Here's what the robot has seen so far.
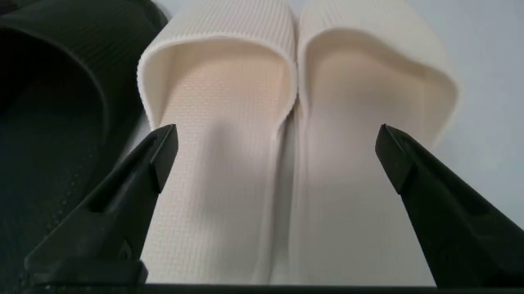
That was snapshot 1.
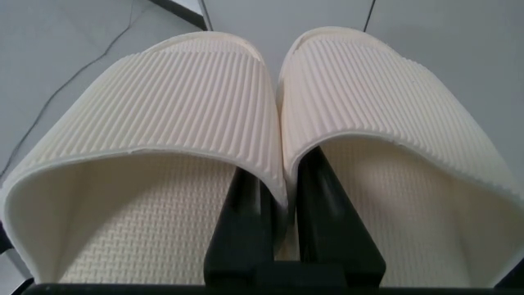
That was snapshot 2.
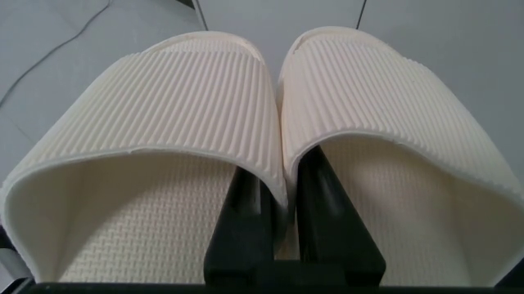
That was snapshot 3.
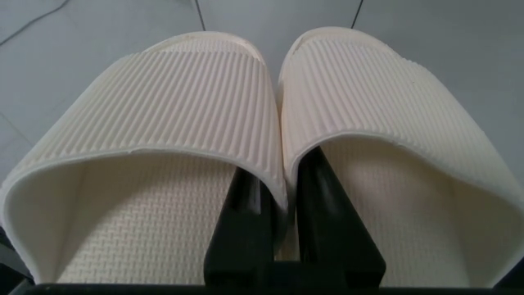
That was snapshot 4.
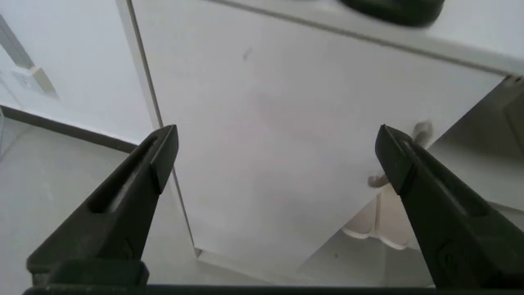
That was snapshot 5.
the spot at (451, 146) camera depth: 13.0 inches
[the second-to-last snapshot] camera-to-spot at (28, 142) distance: 27.3 inches
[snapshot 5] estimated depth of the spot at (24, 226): 27.6 inches
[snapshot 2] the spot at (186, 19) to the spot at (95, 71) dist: 18.7 inches
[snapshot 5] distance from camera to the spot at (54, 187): 30.2 inches
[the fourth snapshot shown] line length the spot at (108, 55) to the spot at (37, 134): 11.1 inches
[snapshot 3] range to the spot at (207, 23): 25.7 inches
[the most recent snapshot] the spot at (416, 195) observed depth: 3.8 inches
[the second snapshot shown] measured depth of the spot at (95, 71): 39.3 inches
